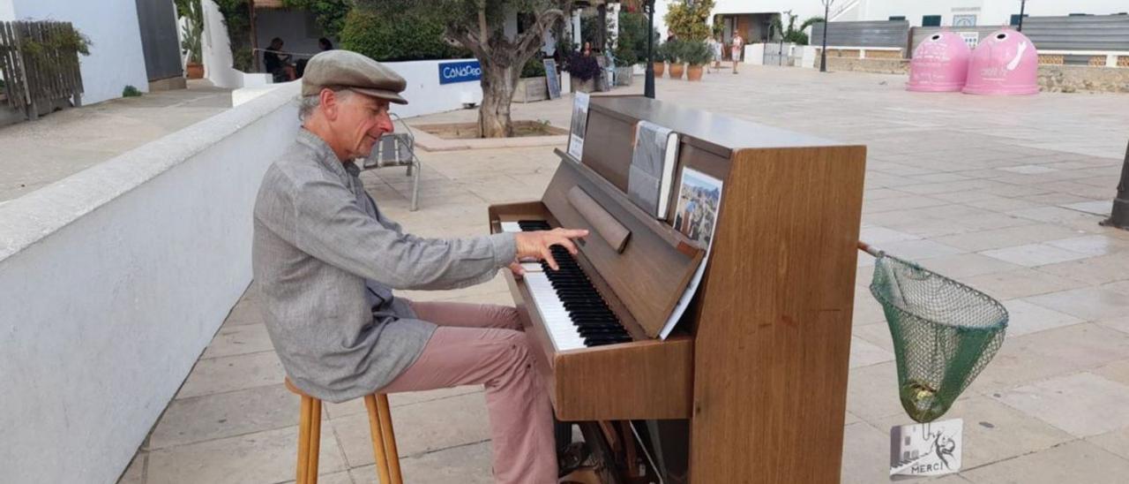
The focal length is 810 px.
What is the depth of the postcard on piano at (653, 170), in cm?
246.1
